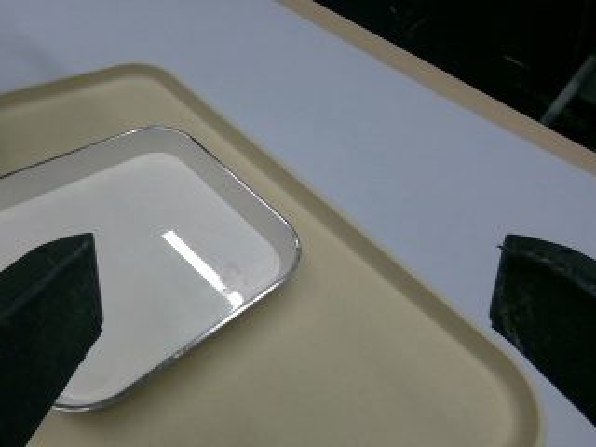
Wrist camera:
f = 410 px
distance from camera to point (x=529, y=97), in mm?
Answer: Looks like 1718 mm.
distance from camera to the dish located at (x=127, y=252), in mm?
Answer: Looks like 223 mm.
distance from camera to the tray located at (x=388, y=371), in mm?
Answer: Looks like 209 mm.
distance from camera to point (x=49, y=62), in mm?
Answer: Looks like 337 mm.
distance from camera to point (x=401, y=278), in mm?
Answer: Looks like 244 mm.
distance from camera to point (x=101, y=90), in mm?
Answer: Looks like 319 mm.
